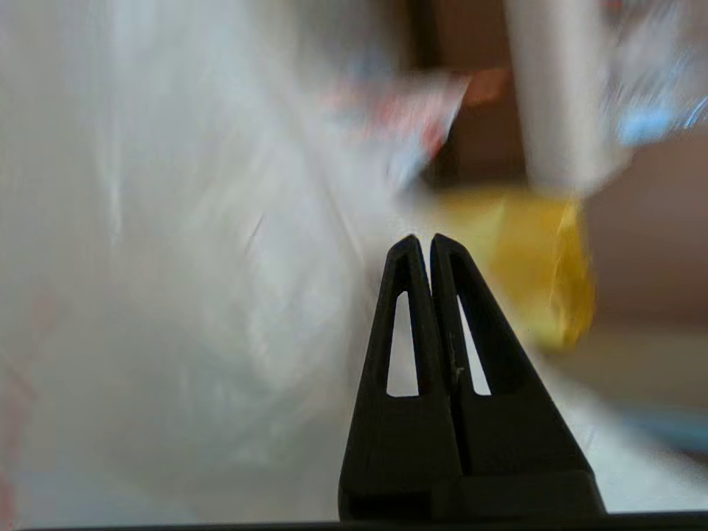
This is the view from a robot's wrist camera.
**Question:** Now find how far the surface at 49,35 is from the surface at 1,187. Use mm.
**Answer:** About 154 mm.

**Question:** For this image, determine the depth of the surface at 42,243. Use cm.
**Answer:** About 46.6 cm.

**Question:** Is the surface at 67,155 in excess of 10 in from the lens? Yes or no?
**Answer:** Yes.

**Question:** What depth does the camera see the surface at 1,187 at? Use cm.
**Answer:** About 44.1 cm.

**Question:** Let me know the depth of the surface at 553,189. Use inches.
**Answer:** About 22.6 in.

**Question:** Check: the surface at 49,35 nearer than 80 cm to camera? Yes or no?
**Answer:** Yes.

